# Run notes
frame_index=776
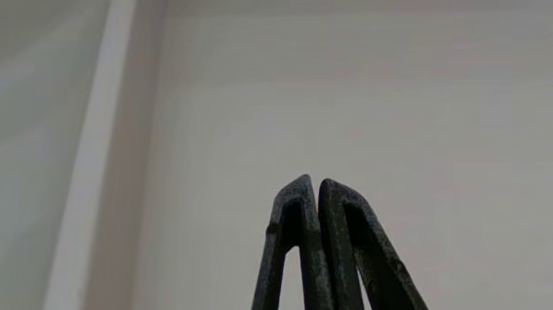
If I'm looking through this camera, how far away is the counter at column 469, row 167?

32 cm.

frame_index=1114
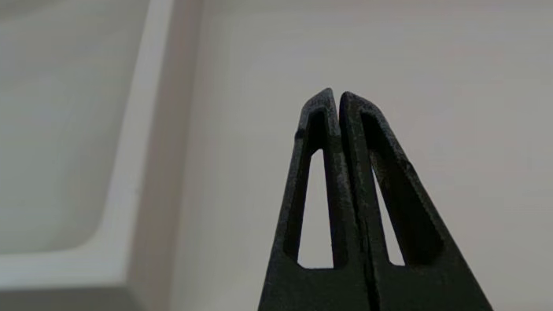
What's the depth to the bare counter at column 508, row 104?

30 cm.

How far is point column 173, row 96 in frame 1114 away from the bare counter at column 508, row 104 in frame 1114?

20 cm.

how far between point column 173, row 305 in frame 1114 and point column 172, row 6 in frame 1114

17 cm.

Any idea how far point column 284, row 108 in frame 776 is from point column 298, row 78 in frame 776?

3 cm.

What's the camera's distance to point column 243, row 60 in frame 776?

38 cm.

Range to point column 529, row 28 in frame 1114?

34 cm.

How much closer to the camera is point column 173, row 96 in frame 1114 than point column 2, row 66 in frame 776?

14 cm.

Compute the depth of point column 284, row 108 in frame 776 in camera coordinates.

35 cm.

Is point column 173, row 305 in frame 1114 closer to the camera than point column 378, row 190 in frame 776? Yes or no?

Yes.

